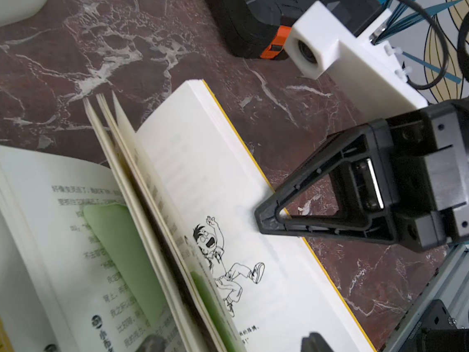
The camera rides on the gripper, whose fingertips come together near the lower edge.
gripper-frame up/down to the printed page at (49,185) (cm) = 3.0 up
the printed page at (49,185) lateral position vs fingertips (cm) = 8.6 left
remaining stroke from fingertips to the book at (231,290) (cm) = 7.6
axial distance tip to the printed page at (49,185) (cm) = 5.5
